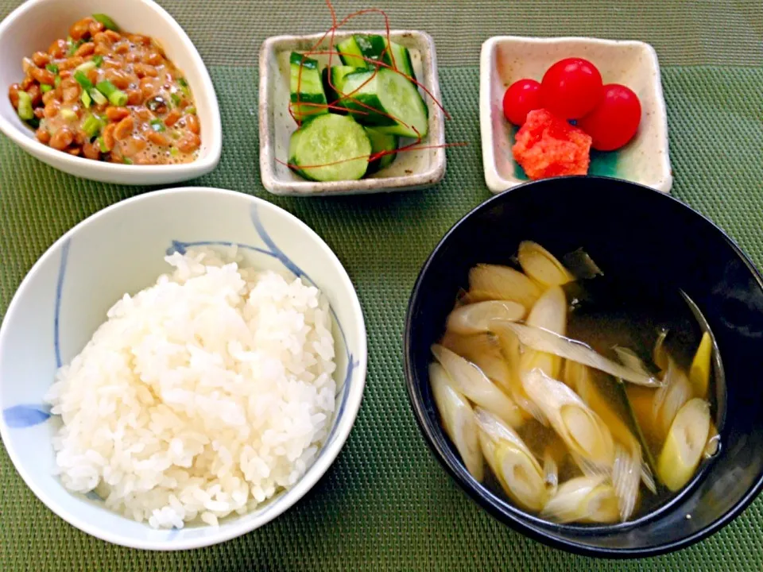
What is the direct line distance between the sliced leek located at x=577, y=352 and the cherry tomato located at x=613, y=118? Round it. 11 cm
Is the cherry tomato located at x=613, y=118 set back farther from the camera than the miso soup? yes
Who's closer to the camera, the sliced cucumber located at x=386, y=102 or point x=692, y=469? point x=692, y=469
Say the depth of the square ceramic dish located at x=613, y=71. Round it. 36 cm
